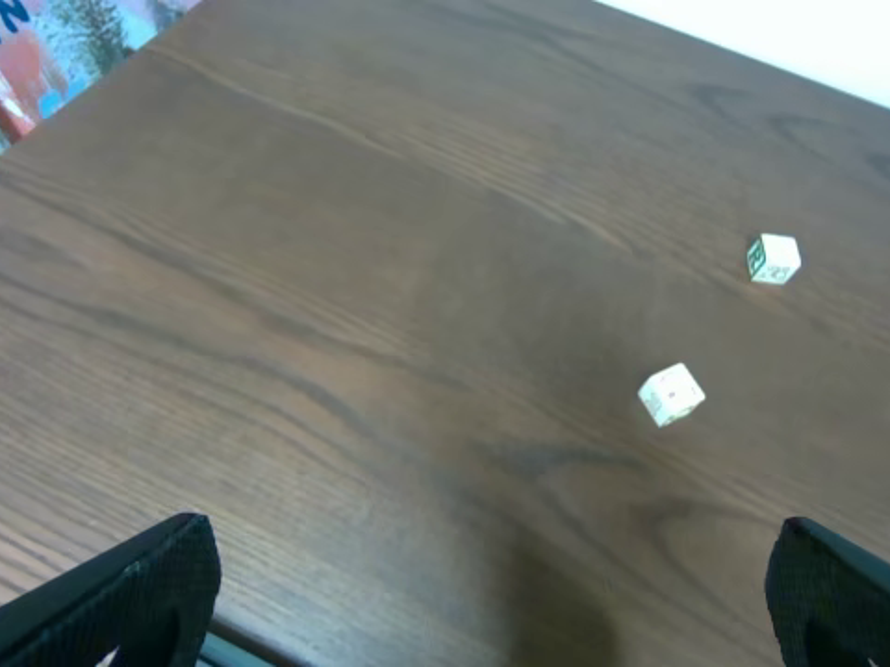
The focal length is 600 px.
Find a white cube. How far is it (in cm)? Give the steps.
Position in the image: (672, 395)
Edge pixels: (647, 409), (694, 379)
Apparent size = sqrt((694 - 647)**2 + (409 - 379)**2) = 56 px
Real size ~ 4.0 cm
Distance from the camera = focal length * real size / apparent size = 600 * 4.0 / 56 = 42.9 cm
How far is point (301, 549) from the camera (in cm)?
37.1
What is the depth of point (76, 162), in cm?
50.1
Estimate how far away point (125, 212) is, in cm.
48.2
